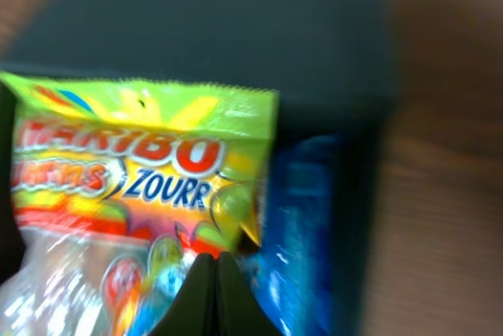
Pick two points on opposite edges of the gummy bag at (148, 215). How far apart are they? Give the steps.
Physical size ≈ 12.3 cm
Opposite edges: (13, 200), (259, 229)
Size in the image = √((259 - 13)² + (229 - 200)²) = 248 px
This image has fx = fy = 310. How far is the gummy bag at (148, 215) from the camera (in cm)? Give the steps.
Distance = focal length × physical size / size in the image = 310 × 12.3 / 248 = 15.4 cm
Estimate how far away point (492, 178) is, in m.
0.19
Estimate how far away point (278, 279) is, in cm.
15.9
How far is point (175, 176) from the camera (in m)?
0.14
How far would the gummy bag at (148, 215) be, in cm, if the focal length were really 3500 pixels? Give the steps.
Distance = focal length × physical size / size in the image = 3500 × 12.3 / 248 = 173.6 cm
